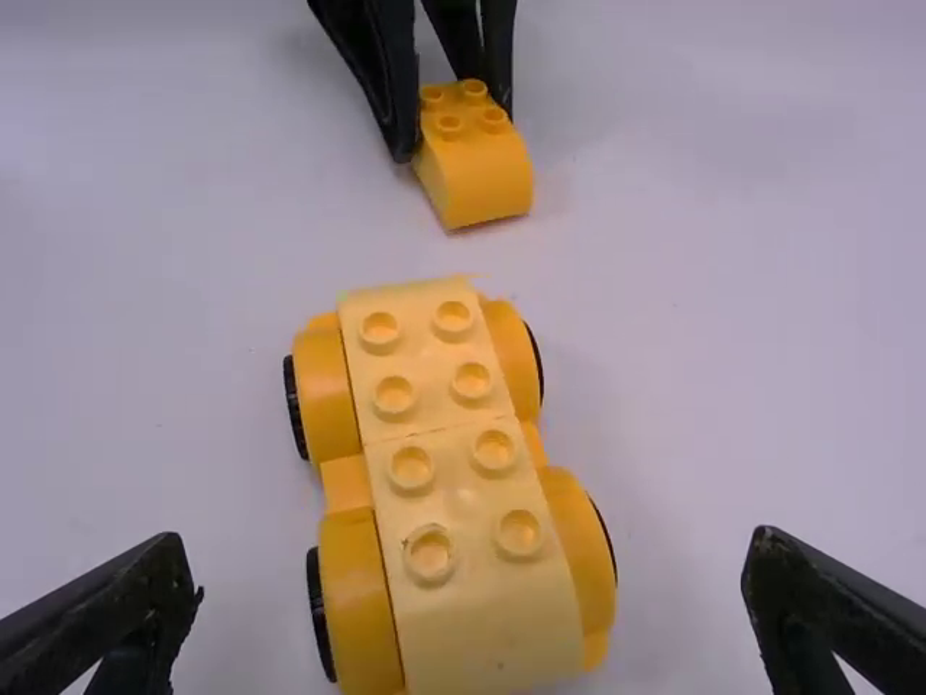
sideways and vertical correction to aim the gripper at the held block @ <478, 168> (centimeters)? Adjust 0.3 cm to the right and 4.6 cm up.
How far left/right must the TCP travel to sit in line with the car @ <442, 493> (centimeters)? Something like 0.5 cm to the left.
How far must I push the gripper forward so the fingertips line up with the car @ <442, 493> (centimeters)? About 1.4 cm, forward only.
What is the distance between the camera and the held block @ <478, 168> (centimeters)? The depth is 18.6 cm.
